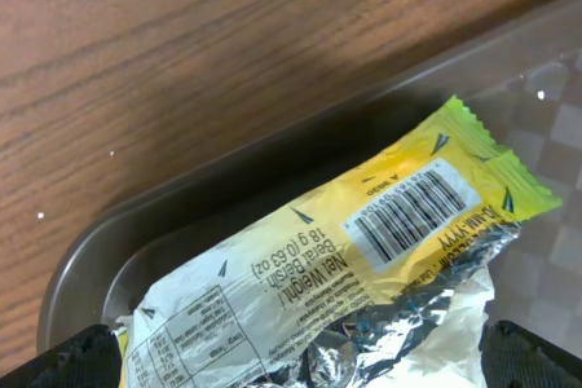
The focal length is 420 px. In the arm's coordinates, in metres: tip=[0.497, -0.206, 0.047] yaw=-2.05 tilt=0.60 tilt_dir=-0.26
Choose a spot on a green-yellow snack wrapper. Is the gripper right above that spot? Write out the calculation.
Green-yellow snack wrapper: pixel (358, 255)
Going straight down, the gripper lands at: (297, 340)
Offset right in the image ≈ 0.015 m
Offset up in the image ≈ 0.020 m
Image right, in the arm's axes = (cos(yaw), sin(yaw)) = (cos(-2.05), sin(-2.05)) = (-0.461, -0.887)
Image up, in the arm's axes = (-sin(yaw), cos(yaw)) = (0.887, -0.461)
Move = offset right × image right + offset up × image up = 0.015 × (-0.461, -0.887) + 0.020 × (0.887, -0.461) = (0.011, -0.023) m
New position = tip + move = (0.497, -0.206) + (0.011, -0.023) = (0.508, -0.229) m
Distance to move = √(0.011² + (-0.023)²) = 0.025 m
Lined up (within 0.02 m)? 0.025 ≥ 0.02, so no
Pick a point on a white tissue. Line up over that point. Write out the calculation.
White tissue: pixel (454, 378)
Going straight down, the gripper lands at: (297, 340)
Offset right in the image ≈ 0.039 m
Offset up in the image ≈ -0.010 m
Image right, in the arm's axes = (cos(yaw), sin(yaw)) = (cos(-2.05), sin(-2.05)) = (-0.461, -0.887)
Image up, in the arm's axes = (-sin(yaw), cos(yaw)) = (0.887, -0.461)
Move = offset right × image right + offset up × image up = 0.039 × (-0.461, -0.887) + (-0.010) × (0.887, -0.461) = (-0.027, -0.030) m
New position = tip + move = (0.497, -0.206) + (-0.027, -0.030) = (0.470, -0.236) m
Distance to move = √((-0.027)² + (-0.030)²) = 0.040 m
Lined up before the move (within 0.02 m)? 0.040 ≥ 0.02, so no
